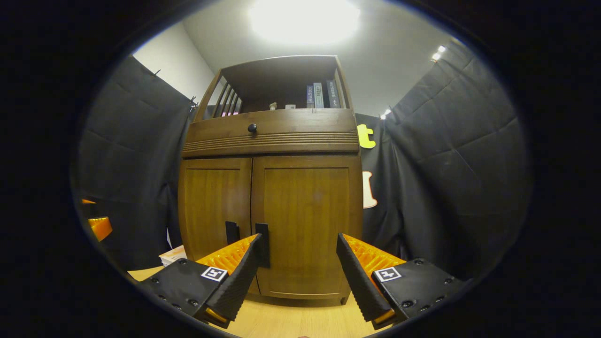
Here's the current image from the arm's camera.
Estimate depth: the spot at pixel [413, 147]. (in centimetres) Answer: 84.5 cm
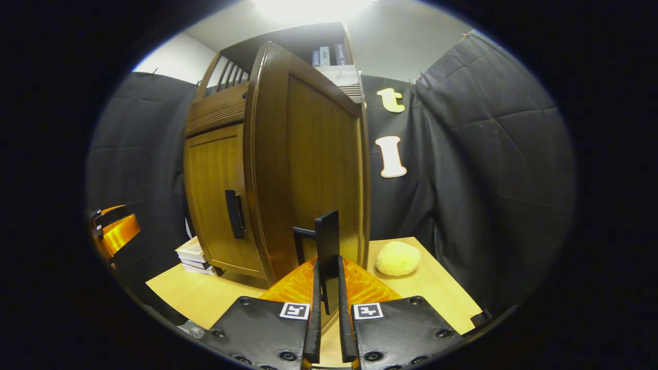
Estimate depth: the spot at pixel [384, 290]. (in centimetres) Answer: 8.1 cm
